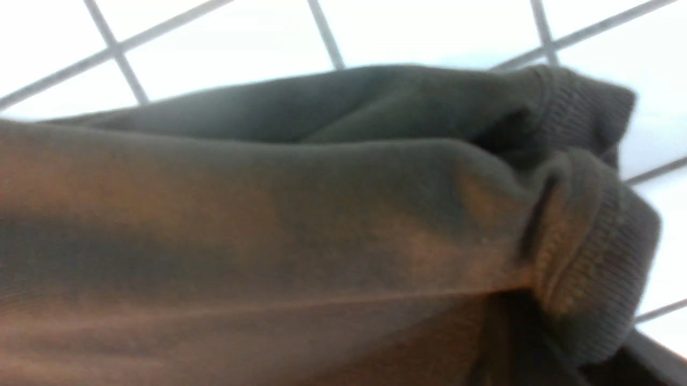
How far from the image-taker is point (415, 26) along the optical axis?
0.106 m

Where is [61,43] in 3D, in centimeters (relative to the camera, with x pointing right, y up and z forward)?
(-6.5, 3.5, 10.8)

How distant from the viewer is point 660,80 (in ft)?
0.351

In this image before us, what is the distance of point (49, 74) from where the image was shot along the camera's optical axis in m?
0.110

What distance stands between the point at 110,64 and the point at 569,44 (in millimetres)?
101

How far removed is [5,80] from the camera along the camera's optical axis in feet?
0.363

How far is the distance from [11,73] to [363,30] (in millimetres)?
80

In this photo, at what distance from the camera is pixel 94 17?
0.351ft

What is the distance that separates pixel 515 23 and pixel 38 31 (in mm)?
104

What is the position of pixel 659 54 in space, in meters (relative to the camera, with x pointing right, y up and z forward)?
(0.066, 0.032, 0.105)

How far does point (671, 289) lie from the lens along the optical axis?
0.398 ft

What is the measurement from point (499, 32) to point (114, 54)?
0.280 ft

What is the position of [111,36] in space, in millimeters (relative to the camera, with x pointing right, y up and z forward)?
(-53, 37, 108)

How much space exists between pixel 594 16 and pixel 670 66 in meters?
0.021

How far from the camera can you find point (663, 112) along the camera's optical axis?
0.360 ft

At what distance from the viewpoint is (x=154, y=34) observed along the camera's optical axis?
0.353ft

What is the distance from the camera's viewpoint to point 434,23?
10.6cm
